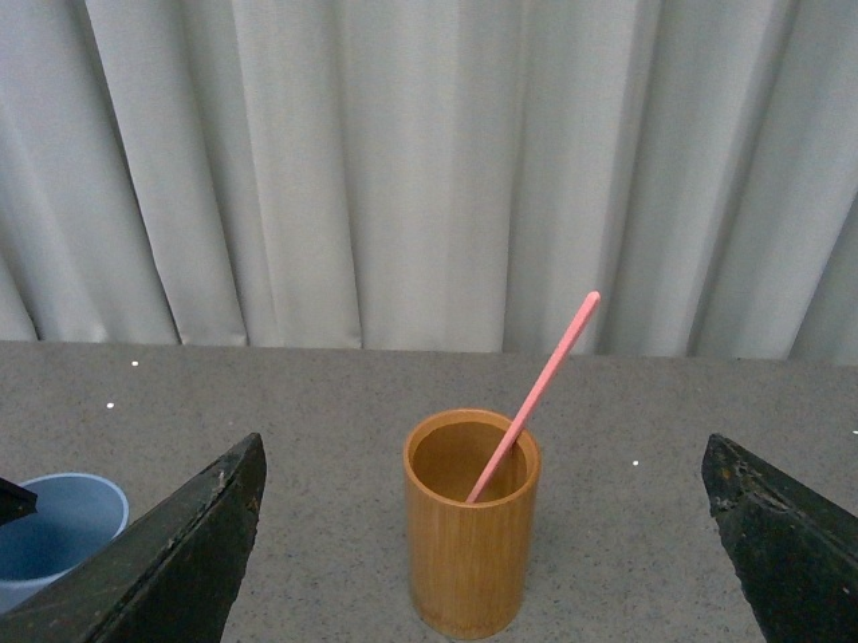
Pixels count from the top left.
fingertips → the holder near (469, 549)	22.4 cm
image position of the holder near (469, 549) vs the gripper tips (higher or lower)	Lower
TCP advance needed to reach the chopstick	18.3 cm
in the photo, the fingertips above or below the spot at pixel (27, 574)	Above
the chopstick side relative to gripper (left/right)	Right
